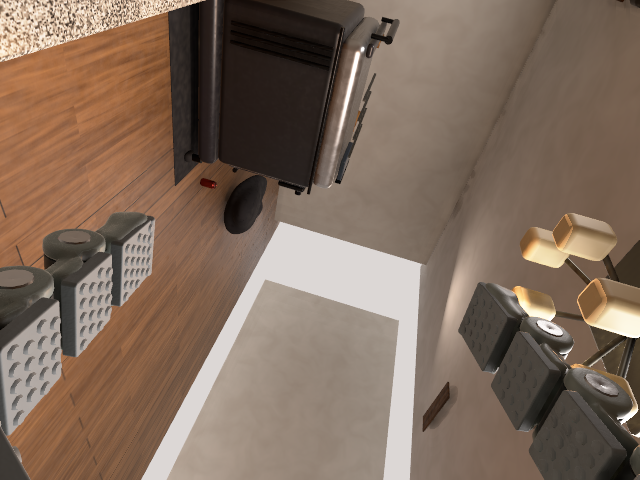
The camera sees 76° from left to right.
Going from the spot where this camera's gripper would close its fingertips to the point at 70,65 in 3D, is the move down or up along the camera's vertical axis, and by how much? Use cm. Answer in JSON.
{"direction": "up", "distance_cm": 70.4}

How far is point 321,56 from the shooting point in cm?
223.9

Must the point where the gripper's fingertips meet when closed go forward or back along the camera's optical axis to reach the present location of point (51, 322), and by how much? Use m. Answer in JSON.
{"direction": "back", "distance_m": 0.061}

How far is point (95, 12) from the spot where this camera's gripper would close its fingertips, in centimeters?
55.6

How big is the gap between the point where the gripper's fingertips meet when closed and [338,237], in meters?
6.716

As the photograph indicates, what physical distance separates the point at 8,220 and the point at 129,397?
207.9 centimetres

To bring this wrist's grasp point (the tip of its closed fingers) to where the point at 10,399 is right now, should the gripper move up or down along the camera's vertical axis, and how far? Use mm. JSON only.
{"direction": "down", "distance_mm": 18}

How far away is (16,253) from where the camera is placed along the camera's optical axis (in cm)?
163.4

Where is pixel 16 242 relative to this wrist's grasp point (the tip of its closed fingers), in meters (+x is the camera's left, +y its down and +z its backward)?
(1.197, -0.003, -1.468)

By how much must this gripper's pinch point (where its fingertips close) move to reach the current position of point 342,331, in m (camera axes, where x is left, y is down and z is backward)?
(-0.399, 1.605, -7.096)

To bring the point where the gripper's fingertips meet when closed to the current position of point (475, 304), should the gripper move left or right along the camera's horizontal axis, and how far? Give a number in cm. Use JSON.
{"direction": "right", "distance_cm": 5.8}

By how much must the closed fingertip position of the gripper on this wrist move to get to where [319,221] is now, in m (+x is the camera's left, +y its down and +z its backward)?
(0.007, -0.318, -6.600)

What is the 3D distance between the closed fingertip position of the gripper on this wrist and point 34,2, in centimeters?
49.0

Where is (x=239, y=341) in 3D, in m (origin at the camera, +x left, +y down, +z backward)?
(1.313, 1.656, -6.683)

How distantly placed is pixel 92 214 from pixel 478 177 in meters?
4.566

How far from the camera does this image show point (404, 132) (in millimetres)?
5548

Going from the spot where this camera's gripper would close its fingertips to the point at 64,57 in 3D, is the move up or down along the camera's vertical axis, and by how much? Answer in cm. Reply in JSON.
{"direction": "up", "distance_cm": 71.8}

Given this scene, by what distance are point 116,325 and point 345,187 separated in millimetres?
4236

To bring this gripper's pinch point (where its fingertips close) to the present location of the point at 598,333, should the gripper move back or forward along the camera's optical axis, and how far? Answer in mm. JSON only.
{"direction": "forward", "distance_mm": 1453}

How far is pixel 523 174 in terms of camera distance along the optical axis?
380.3 centimetres
